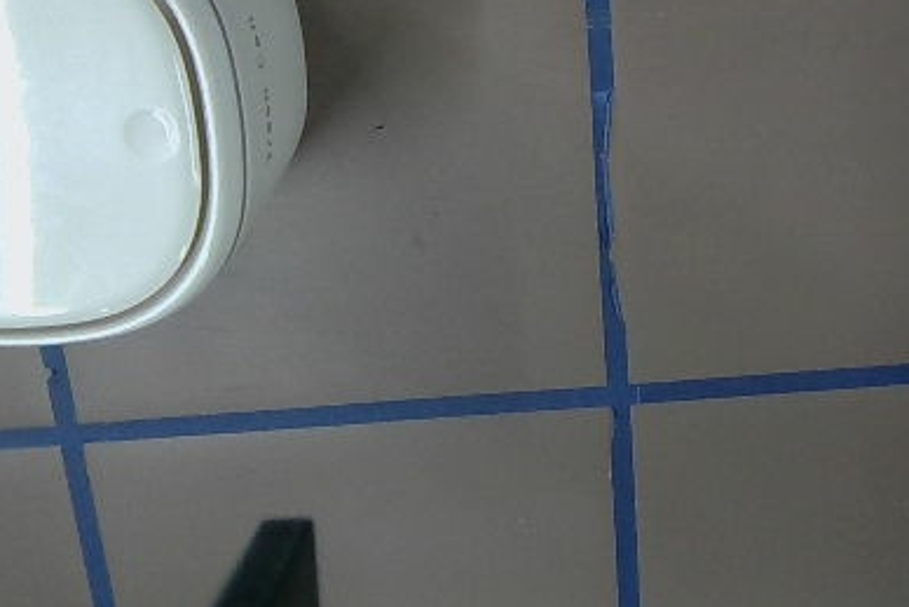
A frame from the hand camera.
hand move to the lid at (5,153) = left by 16.4 cm, up by 3.9 cm and forward by 14.3 cm
